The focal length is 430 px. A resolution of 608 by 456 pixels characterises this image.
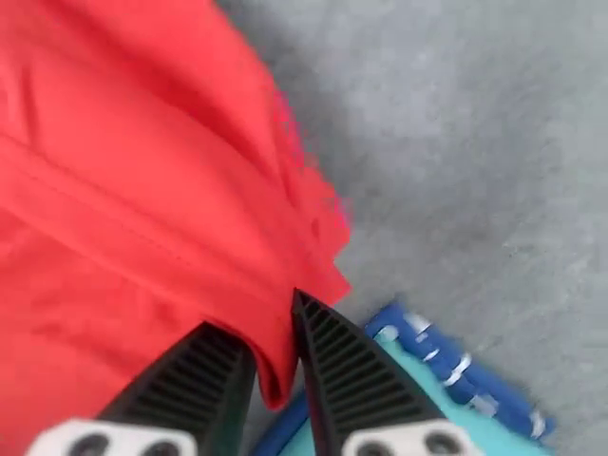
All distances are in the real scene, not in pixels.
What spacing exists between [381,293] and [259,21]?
0.16 m

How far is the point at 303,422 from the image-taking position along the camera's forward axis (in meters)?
0.24

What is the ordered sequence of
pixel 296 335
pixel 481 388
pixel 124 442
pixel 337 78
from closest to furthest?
pixel 124 442, pixel 296 335, pixel 337 78, pixel 481 388

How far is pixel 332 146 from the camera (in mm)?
226

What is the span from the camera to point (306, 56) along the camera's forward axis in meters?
0.21

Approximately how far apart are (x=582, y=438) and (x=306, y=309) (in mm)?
309

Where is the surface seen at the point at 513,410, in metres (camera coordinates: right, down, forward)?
(0.128, 0.118, 0.279)

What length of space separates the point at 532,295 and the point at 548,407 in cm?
8.9

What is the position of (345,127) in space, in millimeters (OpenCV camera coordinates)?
(15, -53, 225)

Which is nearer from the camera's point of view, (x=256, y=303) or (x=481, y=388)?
(x=256, y=303)

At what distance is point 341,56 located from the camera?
0.22 metres

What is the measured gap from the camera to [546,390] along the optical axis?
0.30 metres

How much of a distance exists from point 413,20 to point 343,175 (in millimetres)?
87

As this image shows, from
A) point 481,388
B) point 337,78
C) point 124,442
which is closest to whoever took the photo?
point 124,442

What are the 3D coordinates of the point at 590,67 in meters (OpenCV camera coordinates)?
(0.160, -0.094, 0.250)

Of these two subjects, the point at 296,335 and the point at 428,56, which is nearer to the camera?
the point at 296,335

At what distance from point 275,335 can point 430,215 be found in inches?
6.11

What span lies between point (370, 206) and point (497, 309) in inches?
4.38

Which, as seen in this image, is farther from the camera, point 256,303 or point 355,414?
point 256,303

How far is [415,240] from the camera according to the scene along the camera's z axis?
0.25m

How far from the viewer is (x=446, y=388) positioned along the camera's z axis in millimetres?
254

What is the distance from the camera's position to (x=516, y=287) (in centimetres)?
27.2

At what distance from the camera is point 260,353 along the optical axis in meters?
0.11
